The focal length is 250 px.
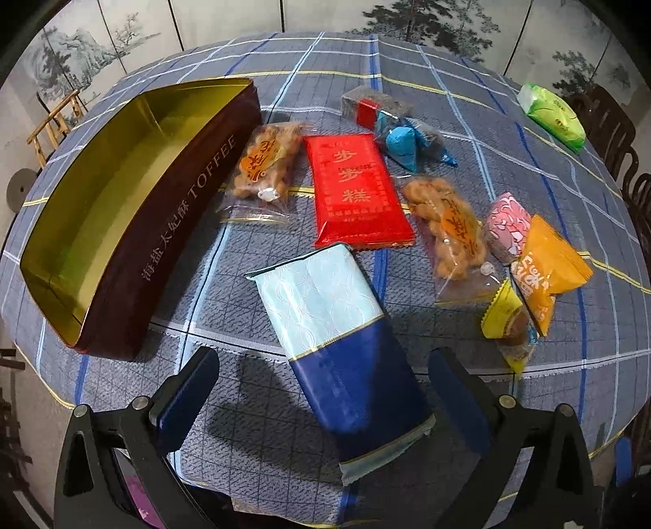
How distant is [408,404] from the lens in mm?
106

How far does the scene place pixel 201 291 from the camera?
0.142 meters

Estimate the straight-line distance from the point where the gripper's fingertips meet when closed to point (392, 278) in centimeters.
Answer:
5.5

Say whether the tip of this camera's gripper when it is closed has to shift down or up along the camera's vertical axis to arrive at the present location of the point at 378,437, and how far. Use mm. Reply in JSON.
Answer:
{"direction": "down", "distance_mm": 42}

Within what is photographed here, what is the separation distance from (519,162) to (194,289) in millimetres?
334

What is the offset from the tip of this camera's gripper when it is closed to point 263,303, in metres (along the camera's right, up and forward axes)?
(-0.034, 0.019, 0.009)

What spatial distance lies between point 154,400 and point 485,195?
0.827ft

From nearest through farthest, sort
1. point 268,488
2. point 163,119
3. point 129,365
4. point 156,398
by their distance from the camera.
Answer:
point 156,398, point 268,488, point 129,365, point 163,119

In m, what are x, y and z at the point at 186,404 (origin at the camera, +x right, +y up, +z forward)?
(-0.051, -0.047, 0.073)

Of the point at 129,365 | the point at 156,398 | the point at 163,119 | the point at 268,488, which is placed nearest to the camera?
the point at 156,398

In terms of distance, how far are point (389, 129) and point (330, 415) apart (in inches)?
7.46

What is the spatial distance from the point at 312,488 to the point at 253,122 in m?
0.266

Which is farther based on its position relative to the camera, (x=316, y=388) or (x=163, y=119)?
(x=163, y=119)

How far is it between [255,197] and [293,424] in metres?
0.139

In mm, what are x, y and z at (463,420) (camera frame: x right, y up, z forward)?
(49, -51, 68)

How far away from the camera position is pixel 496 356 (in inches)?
5.02

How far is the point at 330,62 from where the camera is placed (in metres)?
0.264

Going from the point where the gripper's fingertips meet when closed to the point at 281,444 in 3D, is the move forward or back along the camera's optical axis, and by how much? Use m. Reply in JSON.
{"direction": "back", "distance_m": 0.019}

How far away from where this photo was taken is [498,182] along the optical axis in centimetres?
18.0

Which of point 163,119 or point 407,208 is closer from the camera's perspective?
point 407,208

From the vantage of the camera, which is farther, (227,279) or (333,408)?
(227,279)

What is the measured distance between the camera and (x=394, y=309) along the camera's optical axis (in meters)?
0.139

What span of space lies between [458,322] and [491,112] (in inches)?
12.39

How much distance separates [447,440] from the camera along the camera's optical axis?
111 millimetres

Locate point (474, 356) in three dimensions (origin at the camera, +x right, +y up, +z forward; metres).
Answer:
(0.092, -0.049, 0.128)

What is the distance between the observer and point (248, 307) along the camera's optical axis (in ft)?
0.457

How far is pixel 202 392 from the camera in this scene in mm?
87
